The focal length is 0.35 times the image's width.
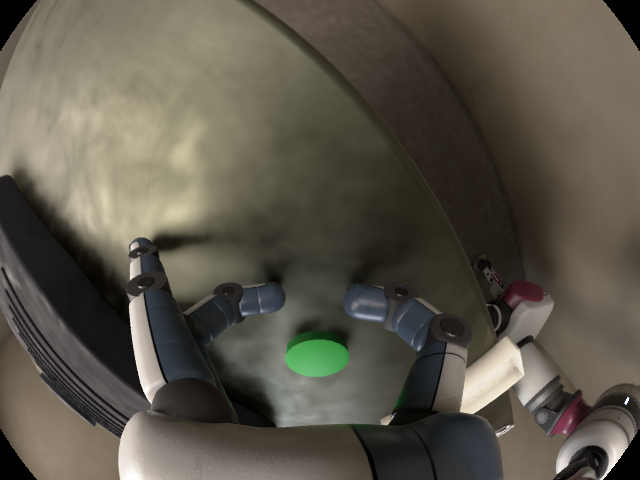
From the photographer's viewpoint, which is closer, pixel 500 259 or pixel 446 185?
pixel 446 185

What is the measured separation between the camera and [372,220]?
0.364 feet

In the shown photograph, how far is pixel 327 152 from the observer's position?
0.319 ft

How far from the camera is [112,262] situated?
0.368 feet

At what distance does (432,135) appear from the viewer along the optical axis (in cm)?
77.3

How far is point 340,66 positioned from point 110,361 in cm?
96.3

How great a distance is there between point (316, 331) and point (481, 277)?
1.336 meters

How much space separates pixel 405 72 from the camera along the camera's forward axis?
67.1 centimetres

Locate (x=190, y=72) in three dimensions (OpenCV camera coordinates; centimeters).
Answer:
(-6.5, -8.4, 7.6)

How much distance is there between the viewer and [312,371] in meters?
0.142

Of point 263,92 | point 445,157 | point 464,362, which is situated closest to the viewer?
point 464,362

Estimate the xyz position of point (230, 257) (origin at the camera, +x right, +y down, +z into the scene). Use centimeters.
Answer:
(-4.9, 1.0, 11.5)

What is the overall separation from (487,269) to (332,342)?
116.8 cm

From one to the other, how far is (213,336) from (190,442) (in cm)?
7.2

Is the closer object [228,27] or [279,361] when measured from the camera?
[228,27]

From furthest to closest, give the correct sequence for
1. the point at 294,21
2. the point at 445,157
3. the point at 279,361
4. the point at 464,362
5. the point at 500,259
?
the point at 500,259 > the point at 445,157 > the point at 294,21 > the point at 279,361 > the point at 464,362

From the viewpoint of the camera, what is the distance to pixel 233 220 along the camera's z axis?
10.7cm

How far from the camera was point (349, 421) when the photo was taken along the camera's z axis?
0.666 feet

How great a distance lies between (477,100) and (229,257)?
101.9cm

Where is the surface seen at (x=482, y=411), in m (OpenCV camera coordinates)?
(0.333, 0.351, 0.274)

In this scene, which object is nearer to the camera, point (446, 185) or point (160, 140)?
point (160, 140)

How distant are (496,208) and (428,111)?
0.622m

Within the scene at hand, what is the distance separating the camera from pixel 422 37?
56.3 centimetres
